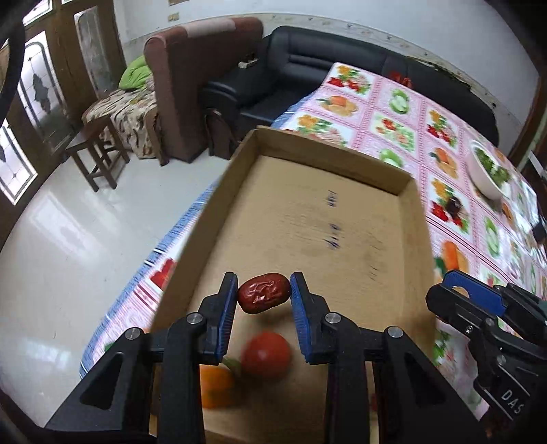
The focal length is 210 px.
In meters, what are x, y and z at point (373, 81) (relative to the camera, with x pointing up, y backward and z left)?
(0.332, -0.357, -0.257)

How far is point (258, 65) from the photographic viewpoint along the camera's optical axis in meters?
1.154

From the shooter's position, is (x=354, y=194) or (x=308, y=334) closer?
(x=308, y=334)

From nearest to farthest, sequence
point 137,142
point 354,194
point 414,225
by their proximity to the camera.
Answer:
point 414,225 < point 354,194 < point 137,142

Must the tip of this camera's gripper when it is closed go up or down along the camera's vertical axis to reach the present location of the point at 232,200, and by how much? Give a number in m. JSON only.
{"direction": "up", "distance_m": 0.058}

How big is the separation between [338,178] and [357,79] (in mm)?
332

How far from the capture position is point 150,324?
11.2 cm

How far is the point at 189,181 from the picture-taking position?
1.311 metres

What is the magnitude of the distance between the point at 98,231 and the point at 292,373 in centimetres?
150.0

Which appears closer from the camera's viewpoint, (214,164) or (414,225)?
(414,225)

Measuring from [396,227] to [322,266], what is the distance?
10.8cm

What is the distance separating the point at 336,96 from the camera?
14.25 inches

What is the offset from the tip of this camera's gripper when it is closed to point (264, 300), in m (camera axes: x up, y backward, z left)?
(-0.005, 0.024, -0.001)

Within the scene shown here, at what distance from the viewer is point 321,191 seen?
225 mm

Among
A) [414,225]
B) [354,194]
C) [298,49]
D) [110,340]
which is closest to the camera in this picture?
[110,340]

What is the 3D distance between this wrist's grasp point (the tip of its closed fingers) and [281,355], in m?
0.052

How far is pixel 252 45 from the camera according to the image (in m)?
1.135

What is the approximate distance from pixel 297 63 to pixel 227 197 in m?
1.427

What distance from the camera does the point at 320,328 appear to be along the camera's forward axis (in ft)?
0.242

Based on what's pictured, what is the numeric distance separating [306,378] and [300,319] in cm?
8.8

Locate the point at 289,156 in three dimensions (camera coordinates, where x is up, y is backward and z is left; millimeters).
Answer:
(81, -243, -31)

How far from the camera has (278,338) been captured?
123 mm

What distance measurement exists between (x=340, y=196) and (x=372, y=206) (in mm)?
41

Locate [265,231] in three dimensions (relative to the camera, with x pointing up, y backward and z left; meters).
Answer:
(-0.007, -0.194, -0.002)

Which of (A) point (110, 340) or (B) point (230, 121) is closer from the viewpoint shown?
(A) point (110, 340)

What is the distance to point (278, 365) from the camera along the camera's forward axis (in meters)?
0.111

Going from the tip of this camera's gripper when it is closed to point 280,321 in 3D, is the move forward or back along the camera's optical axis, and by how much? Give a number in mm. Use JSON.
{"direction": "forward", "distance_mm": 20}
